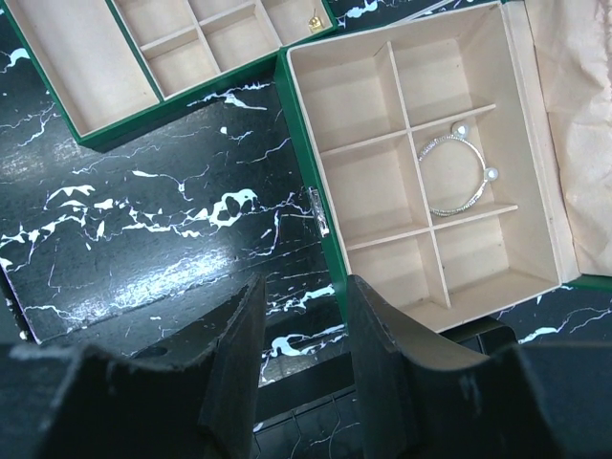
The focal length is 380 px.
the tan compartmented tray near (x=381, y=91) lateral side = right
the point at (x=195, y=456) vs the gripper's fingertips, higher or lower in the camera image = lower
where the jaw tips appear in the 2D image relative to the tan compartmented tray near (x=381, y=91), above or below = below
